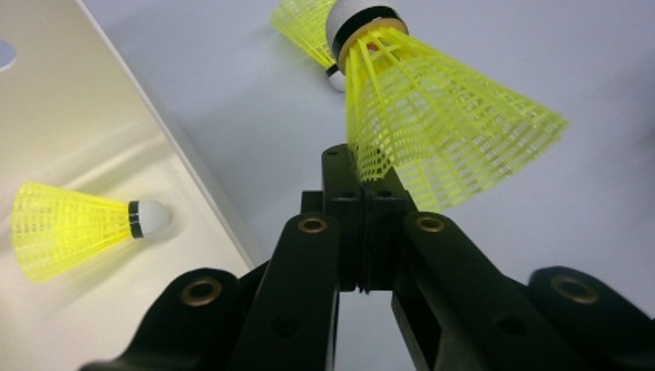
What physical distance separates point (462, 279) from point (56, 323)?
28.5 centimetres

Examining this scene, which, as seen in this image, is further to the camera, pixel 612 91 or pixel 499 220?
pixel 612 91

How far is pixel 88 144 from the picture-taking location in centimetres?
25.3

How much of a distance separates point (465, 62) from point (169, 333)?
328mm

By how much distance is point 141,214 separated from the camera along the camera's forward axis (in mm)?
226

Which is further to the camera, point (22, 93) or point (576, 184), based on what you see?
point (576, 184)

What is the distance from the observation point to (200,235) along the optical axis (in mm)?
253

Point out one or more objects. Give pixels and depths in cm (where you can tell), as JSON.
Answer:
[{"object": "mesh skirt", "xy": [441, 116]}, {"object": "bin", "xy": [70, 99], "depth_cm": 21.7}]

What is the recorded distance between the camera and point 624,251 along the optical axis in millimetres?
286

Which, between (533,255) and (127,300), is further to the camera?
(533,255)

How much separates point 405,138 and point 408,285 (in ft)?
0.13

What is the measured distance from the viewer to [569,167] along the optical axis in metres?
0.30

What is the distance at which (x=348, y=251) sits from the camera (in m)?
0.09

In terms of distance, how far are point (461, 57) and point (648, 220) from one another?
0.22 metres

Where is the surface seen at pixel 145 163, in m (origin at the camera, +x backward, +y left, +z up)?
(-0.260, 0.141, 0.018)

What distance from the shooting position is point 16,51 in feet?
0.57

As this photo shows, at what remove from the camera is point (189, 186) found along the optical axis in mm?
260

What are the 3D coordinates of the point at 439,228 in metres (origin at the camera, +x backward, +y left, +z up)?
(-0.079, -0.026, -0.010)
